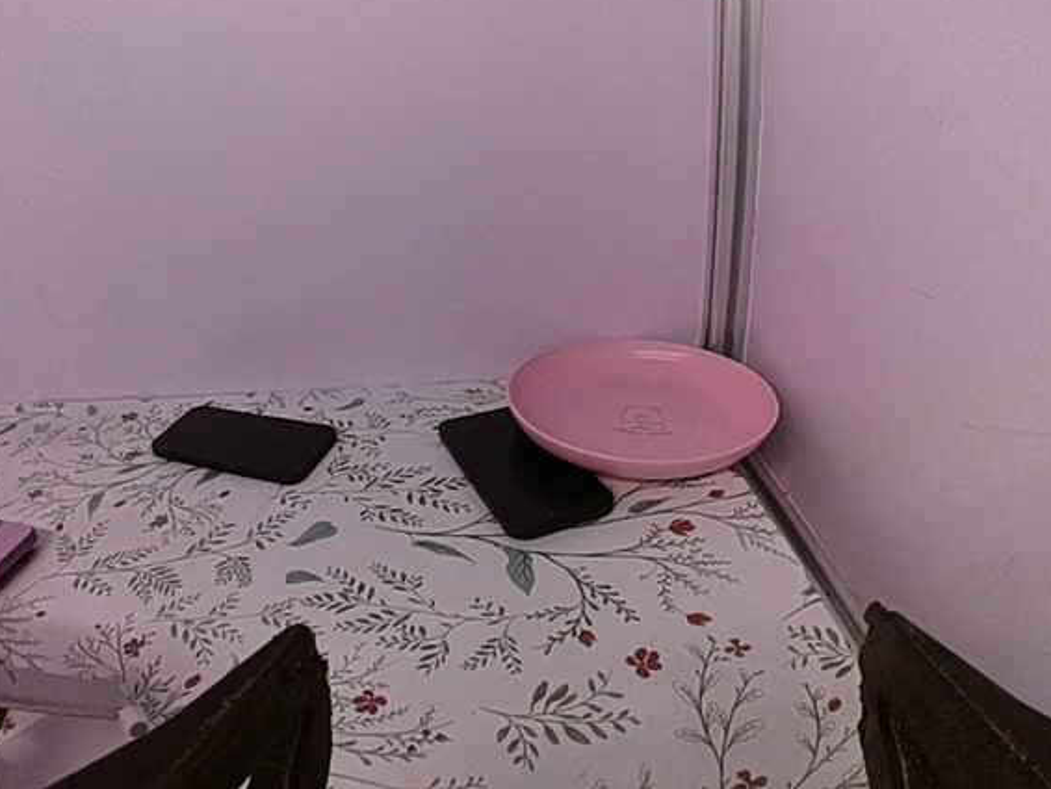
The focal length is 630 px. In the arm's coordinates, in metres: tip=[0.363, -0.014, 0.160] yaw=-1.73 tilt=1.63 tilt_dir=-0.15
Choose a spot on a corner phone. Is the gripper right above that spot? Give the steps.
Corner phone: pixel (524, 474)
Spot straight below the gripper: below the picture
Error right in the picture ≈ -0.044 m
Error up in the picture ≈ 0.273 m
Picture right, in the arm's axes = (cos(yaw), sin(yaw)) = (cos(-1.73), sin(-1.73)) = (-0.159, -0.987)
Picture up, in the arm's axes = (-sin(yaw), cos(yaw)) = (0.987, -0.159)
Move = error right × picture right + error up × picture up = -0.044 × (-0.159, -0.987) + 0.273 × (0.987, -0.159) = (0.276, 0.000) m
Target = tip + move = (0.363, -0.014) + (0.276, 0.000) = (0.639, -0.014) m
Distance to move = √(0.276² + 0.000²) = 0.276 m
Lined up (within 0.02 m)? 0.276 ≥ 0.02, so no
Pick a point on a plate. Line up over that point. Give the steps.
Plate: pixel (645, 409)
Spot straight below the gripper: below the picture
Error right in the picture ≈ 0.040 m
Error up in the picture ≈ 0.356 m
Picture right, in the arm's axes = (cos(yaw), sin(yaw)) = (cos(-1.73), sin(-1.73)) = (-0.159, -0.987)
Picture up, in the arm's axes = (-sin(yaw), cos(yaw)) = (0.987, -0.159)
Move = error right × picture right + error up × picture up = 0.040 × (-0.159, -0.987) + 0.356 × (0.987, -0.159) = (0.345, -0.096) m
Target = tip + move = (0.363, -0.014) + (0.345, -0.096) = (0.708, -0.110) m
Distance to move = √(0.345² + (-0.096)²) = 0.358 m
Lined up before the move (within 0.02 m)? 0.358 ≥ 0.02, so no
